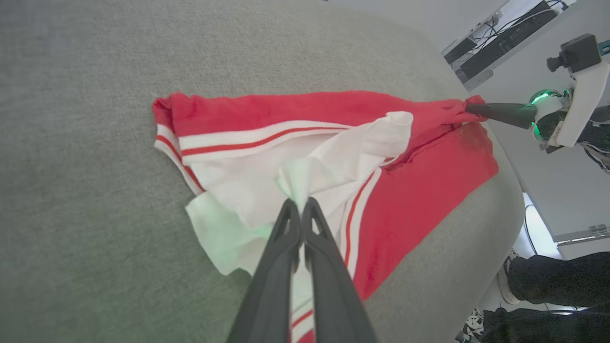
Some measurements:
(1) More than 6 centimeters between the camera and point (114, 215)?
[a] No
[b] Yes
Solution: [b]
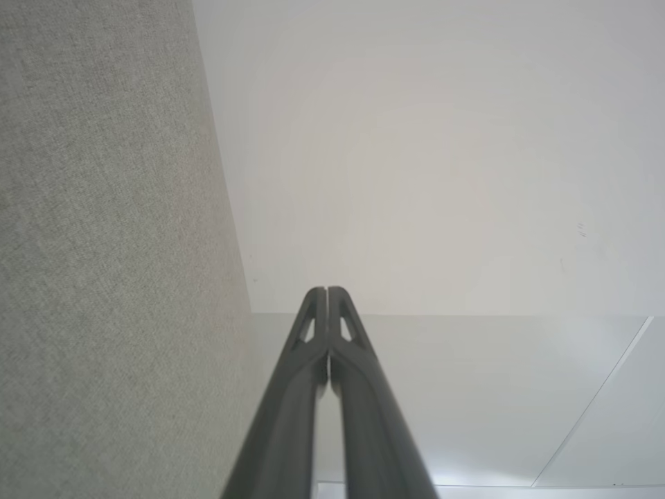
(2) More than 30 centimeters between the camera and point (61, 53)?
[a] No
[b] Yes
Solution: [a]
